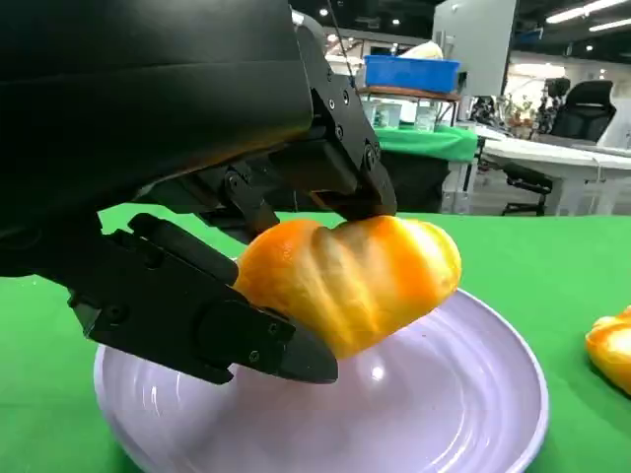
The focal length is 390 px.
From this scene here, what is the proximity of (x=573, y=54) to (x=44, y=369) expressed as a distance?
6273 millimetres

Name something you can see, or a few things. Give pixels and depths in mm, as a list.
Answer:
- bread (347,281): 133 mm
- plate (455,404): 176 mm

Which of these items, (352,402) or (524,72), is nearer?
(352,402)

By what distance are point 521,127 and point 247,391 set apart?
560.7 cm

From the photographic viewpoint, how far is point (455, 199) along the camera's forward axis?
0.97 metres

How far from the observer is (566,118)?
10.160 feet

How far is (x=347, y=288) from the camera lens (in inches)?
5.20

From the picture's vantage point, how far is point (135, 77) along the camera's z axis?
0.199 ft

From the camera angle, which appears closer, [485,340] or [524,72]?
[485,340]

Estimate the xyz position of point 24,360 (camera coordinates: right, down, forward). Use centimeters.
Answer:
(-14.6, 6.0, 18.8)

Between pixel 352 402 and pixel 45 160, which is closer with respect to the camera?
pixel 45 160

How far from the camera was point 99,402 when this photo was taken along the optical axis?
0.428 ft

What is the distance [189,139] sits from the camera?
0.07 metres

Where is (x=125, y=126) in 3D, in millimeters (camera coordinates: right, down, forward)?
(-30, -17, 60)

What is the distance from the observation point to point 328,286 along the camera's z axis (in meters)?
0.13

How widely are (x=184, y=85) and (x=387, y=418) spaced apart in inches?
6.04

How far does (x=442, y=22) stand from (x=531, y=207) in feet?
7.91

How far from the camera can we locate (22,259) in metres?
0.07
